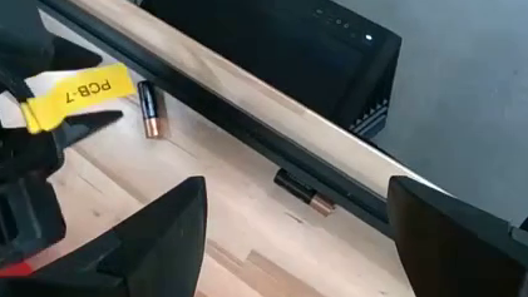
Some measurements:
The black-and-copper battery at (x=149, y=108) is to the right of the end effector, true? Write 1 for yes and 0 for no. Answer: 0
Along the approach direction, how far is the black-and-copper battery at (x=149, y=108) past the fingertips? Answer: Estimated 228 millimetres.
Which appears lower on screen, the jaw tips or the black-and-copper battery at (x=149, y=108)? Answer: The jaw tips are lower in the shot.
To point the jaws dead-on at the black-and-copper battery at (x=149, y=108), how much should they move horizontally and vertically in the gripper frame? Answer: Go 108 millimetres to the left and 53 millimetres down.
